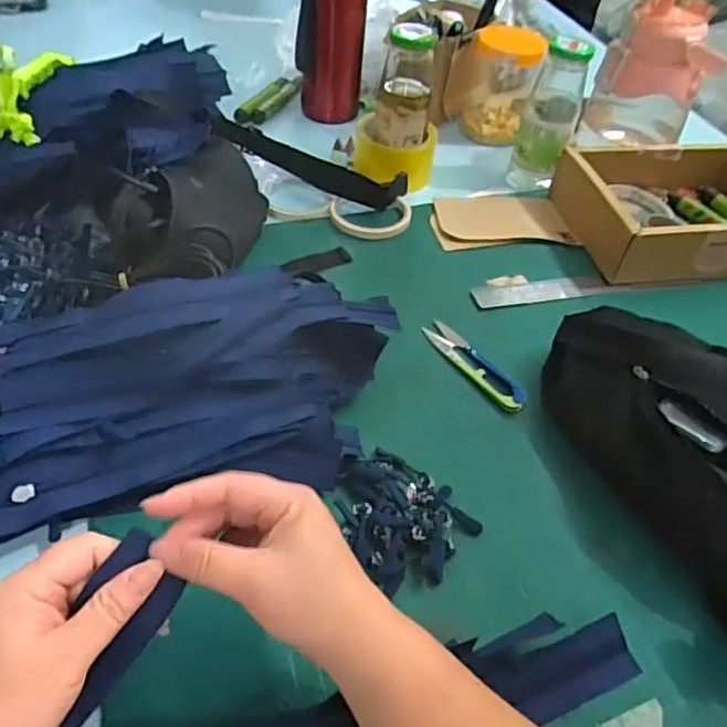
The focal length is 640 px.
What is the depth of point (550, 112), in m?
0.706
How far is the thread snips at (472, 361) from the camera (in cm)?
56.6
